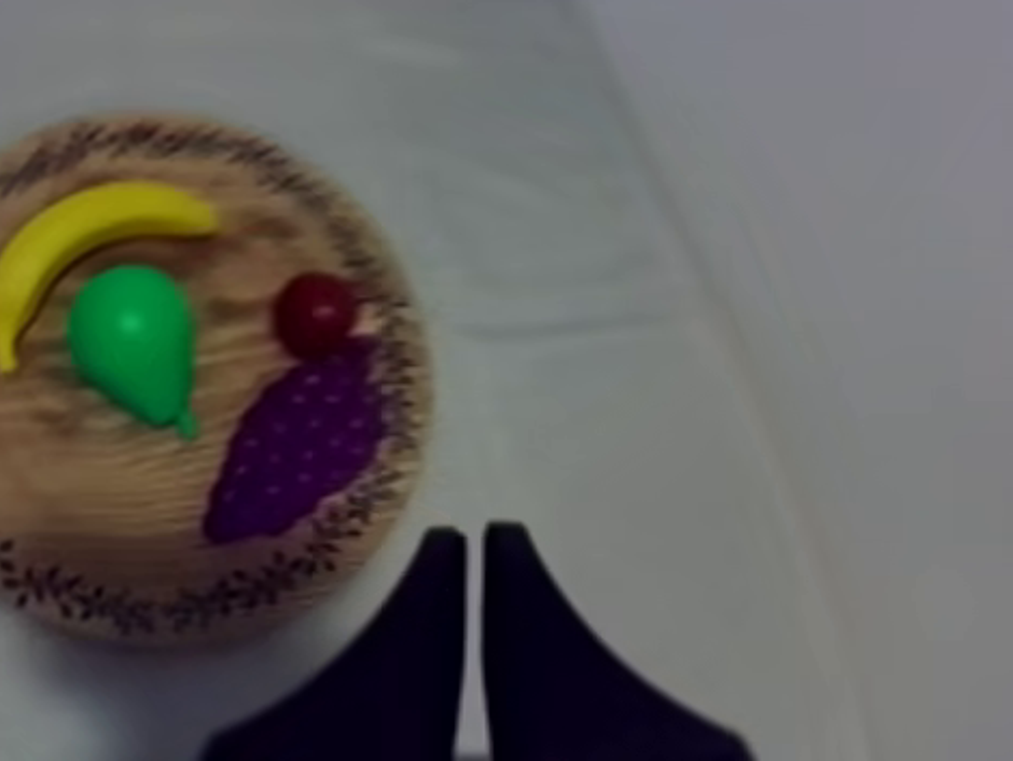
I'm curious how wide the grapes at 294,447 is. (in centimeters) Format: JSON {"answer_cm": 5.9}
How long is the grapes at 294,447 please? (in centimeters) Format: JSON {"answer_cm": 11.7}
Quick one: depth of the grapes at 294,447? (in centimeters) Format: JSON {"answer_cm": 38.9}
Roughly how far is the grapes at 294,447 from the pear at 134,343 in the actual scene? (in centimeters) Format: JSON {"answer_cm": 9.2}
